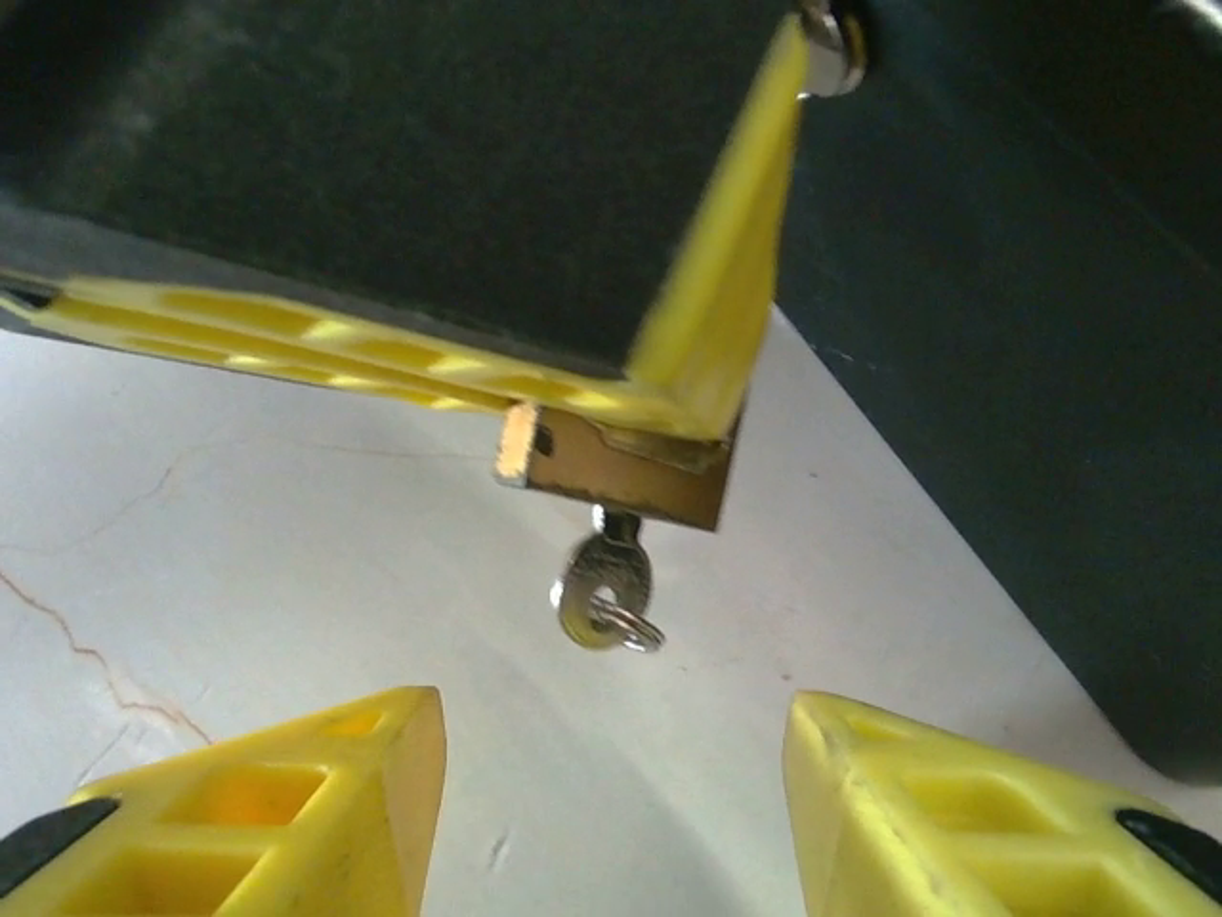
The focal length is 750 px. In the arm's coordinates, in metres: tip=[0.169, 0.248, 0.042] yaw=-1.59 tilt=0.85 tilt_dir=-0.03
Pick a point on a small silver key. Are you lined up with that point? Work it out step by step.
Small silver key: at (610, 587)
Spot straight below the gripper: (614, 735)
Error right in the picture ≈ -0.001 m
Error up in the picture ≈ 0.016 m
Picture right, in the arm's axes = (cos(yaw), sin(yaw)) = (cos(-1.59), sin(-1.59)) = (-0.019, -1.000)
Picture up, in the arm's axes = (-sin(yaw), cos(yaw)) = (1.000, -0.019)
Move = error right × picture right + error up × picture up = -0.001 × (-0.019, -1.000) + 0.016 × (1.000, -0.019) = (0.016, 0.001) m
Goal = tip + move = (0.169, 0.248) + (0.016, 0.001) = (0.185, 0.249) m
Distance to move = √(0.016² + 0.001²) = 0.016 m
Lined up (within 0.02 m)? 0.016 < 0.02, so yes
